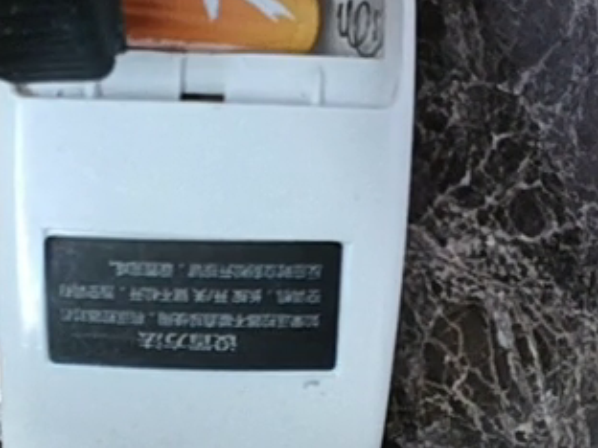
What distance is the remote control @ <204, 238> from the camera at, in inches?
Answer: 3.1 inches.
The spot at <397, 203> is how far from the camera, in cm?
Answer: Close to 8.2 centimetres.
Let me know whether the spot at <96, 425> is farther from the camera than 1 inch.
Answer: Yes
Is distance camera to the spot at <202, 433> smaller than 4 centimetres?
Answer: No
